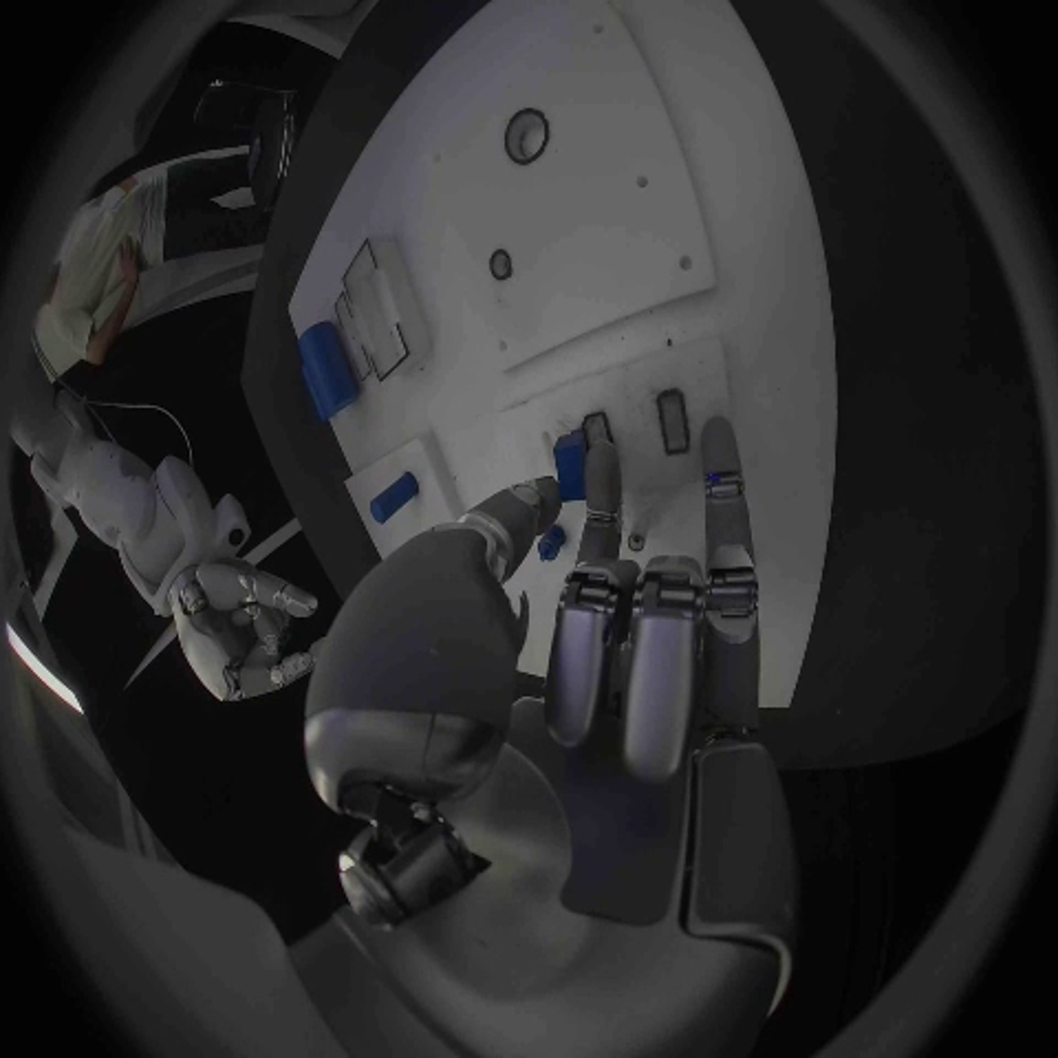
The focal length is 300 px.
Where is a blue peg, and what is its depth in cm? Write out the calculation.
Location: (393, 497)
Edge pixels: (373, 515), (415, 479)
Apparent size = sqrt((415 - 373)**2 + (515 - 479)**2) = 55 px
True size ~ 3.9 cm
Depth = focal length * true size / apparent size = 300 * 3.9 / 55 = 21.3 cm
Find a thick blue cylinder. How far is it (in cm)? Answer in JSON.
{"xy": [327, 366], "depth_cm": 19.4}
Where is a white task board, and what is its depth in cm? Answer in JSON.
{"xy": [598, 221], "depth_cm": 9.6}
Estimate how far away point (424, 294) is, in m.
0.156
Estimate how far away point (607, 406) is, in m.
0.134
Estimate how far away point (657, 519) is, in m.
0.158
